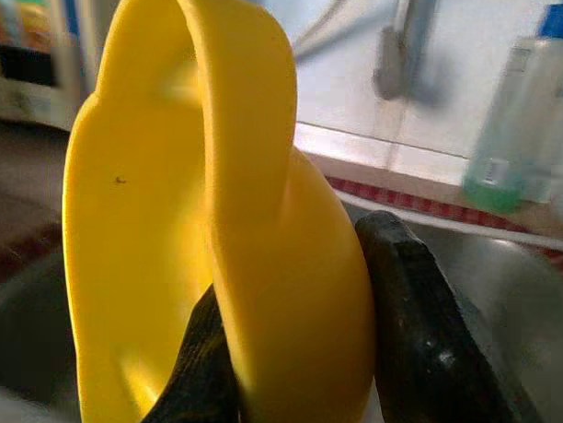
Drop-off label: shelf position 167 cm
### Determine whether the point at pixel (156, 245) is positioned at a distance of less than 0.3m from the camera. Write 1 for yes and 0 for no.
1

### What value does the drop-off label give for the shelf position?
167 cm

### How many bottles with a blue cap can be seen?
One bottle

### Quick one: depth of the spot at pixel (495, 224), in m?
0.383m.

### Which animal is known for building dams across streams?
Beavers are known for building dams across streams.

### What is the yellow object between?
The yellow object is between the two black gripper fingers.

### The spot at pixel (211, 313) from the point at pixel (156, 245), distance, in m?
0.090m.

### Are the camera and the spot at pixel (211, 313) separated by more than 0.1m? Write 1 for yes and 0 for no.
0

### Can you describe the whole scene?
A gripper with black fingers holds a shiny yellow object close to the camera. Behind it is a metal sink, with a pale wall and a clear bottle with green liquid in the blurry background.

